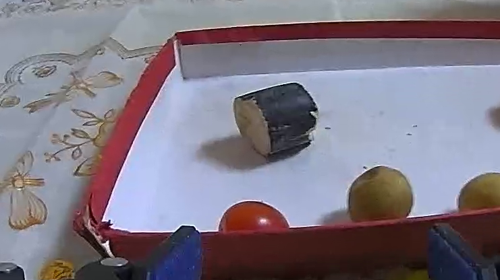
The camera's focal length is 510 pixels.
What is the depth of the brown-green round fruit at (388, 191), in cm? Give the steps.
Physical size ≈ 2.7 cm
Edges: (348, 195), (412, 190)
Apparent size = √((412 - 348)² + (195 - 190)²) = 64 px
Distance = focal length × physical size / apparent size = 510 × 2.7 / 64 = 21.5 cm
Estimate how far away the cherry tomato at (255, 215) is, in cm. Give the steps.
Physical size ≈ 2.4 cm
Edges: (222, 216), (282, 215)
Apparent size = √((282 - 222)² + (216 - 215)²) = 60 px
Distance = focal length × physical size / apparent size = 510 × 2.4 / 60 = 20.4 cm
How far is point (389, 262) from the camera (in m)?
0.195
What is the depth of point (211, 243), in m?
0.176
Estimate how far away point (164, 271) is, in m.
0.107
